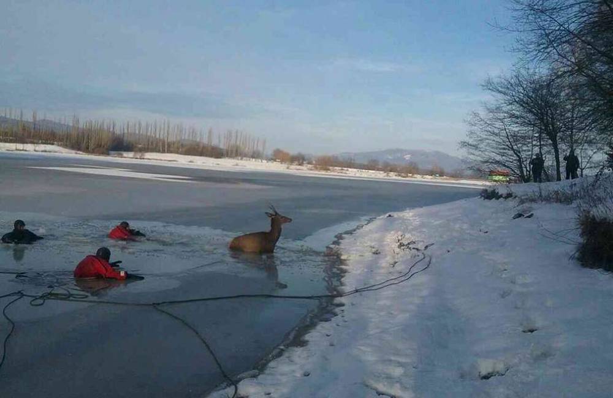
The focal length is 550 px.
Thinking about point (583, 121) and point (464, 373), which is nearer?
point (464, 373)

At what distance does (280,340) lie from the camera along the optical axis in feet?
24.2

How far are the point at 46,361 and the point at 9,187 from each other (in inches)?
907

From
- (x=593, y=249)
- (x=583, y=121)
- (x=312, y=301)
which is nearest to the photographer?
(x=593, y=249)

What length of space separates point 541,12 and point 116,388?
12.1 meters

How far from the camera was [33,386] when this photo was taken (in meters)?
5.39

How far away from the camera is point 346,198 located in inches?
1399

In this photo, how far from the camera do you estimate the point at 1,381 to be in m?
5.44

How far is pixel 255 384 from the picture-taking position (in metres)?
5.71

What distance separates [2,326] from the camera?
7105mm

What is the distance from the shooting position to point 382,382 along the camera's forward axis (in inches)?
221

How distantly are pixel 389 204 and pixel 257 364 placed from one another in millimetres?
27275

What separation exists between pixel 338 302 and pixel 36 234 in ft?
28.6

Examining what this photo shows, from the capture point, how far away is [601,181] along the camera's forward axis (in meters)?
15.9

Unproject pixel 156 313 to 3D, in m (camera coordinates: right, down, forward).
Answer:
(-2.24, 1.71, 8.23)

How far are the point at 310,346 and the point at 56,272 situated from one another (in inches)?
226

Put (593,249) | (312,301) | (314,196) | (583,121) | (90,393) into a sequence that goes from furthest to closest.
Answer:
(314,196) > (583,121) > (312,301) > (593,249) > (90,393)

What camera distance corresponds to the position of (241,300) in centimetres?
937

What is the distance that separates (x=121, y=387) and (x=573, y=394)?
4.16 meters

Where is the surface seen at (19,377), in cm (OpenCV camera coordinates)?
(-290, 180, 557)

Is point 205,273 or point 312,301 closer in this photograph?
point 312,301

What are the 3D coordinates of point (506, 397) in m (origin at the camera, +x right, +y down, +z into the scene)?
(1.75, 1.74, 4.83)

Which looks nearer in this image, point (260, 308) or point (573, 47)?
point (260, 308)
